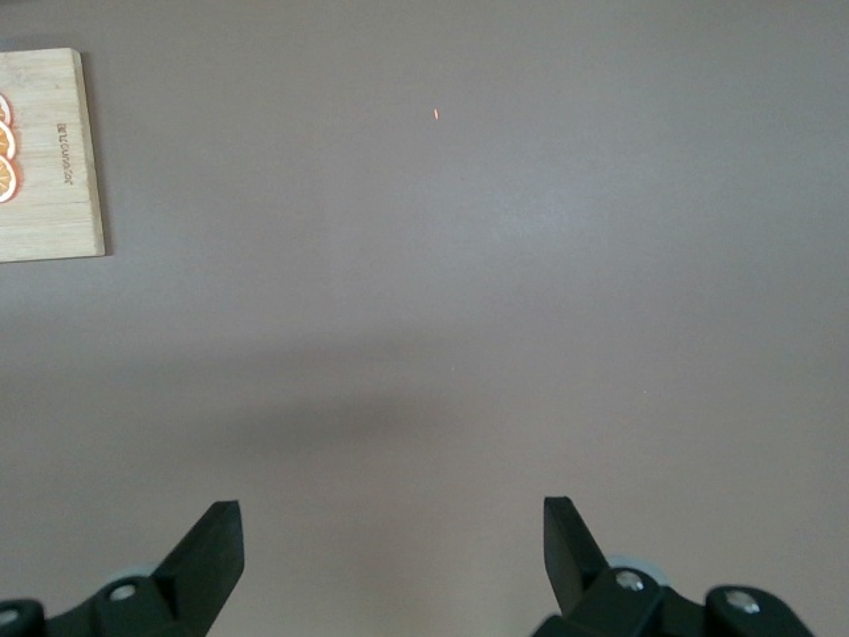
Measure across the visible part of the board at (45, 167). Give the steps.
Actual size ~ 23.8 cm
Opposite edges: (38, 51), (52, 258)
Size in the image = sqrt((52 - 38)**2 + (258 - 51)**2) = 207 px
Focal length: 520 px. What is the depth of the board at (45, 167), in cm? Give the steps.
Distance = focal length * actual size / size in the image = 520 * 23.8 / 207 = 59.8 cm
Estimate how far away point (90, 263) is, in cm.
63.6
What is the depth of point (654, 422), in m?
0.630
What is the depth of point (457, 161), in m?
0.604
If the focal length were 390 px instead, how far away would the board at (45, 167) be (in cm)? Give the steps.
Distance = focal length * actual size / size in the image = 390 * 23.8 / 207 = 44.8 cm
